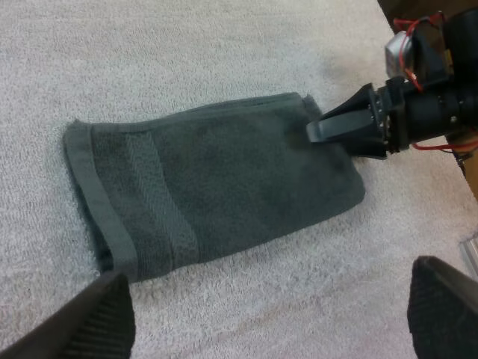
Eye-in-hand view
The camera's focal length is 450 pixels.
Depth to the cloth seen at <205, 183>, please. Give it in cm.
39
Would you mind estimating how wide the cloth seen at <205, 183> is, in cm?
13
